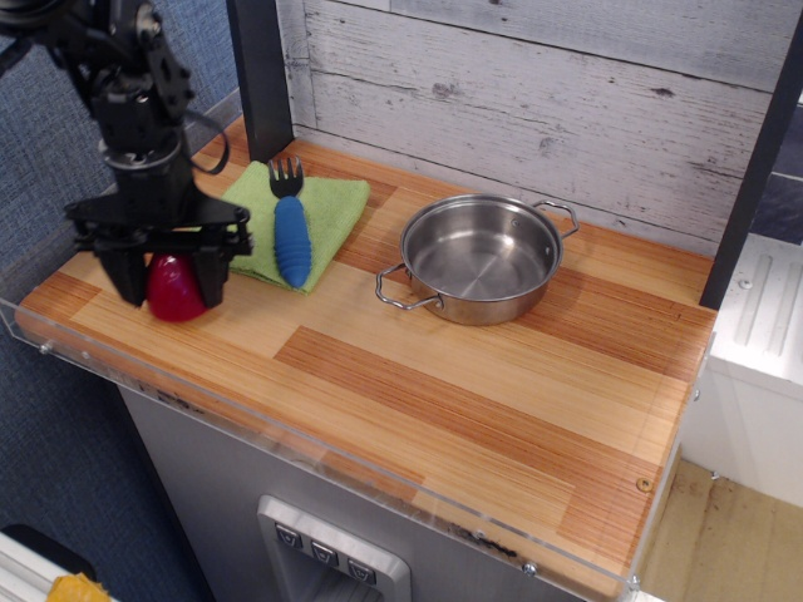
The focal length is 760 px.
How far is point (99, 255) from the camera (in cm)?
43.4
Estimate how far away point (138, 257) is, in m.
0.466
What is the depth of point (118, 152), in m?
0.389
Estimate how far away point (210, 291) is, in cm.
45.6
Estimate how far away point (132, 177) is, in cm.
39.9
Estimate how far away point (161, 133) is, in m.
0.388
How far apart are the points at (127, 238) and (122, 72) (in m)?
0.099
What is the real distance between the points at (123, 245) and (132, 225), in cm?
2.3
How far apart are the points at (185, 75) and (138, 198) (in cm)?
7.0
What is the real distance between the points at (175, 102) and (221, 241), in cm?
8.4
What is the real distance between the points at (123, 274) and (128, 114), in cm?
10.9
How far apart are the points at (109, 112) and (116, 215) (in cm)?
7.2
